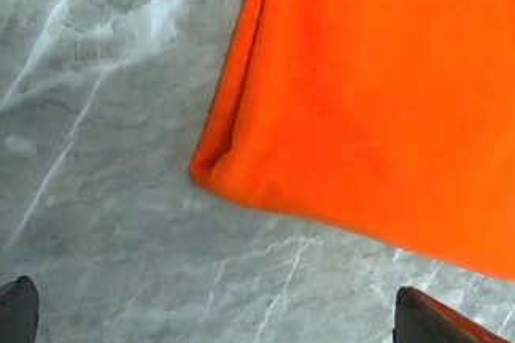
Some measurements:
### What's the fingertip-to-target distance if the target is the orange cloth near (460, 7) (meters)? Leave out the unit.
0.154

